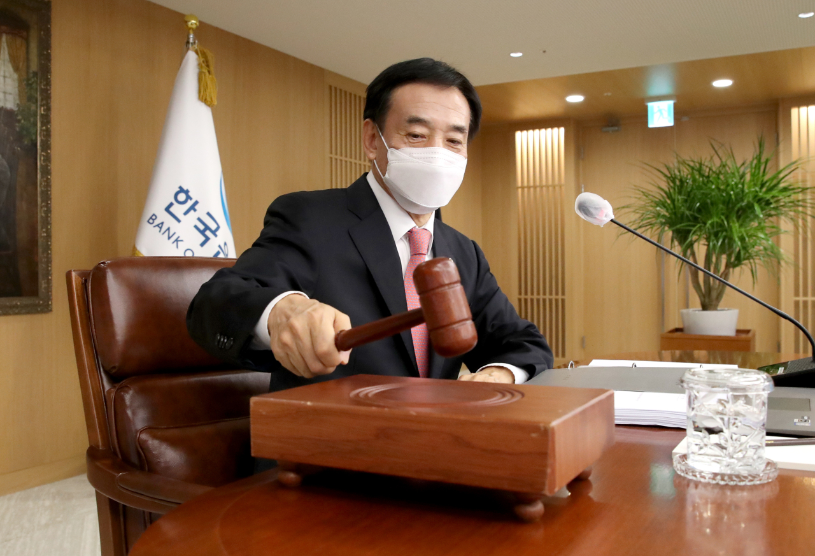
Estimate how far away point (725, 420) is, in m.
0.764
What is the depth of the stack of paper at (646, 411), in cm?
108.5
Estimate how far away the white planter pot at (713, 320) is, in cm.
437.9
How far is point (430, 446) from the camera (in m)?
0.644
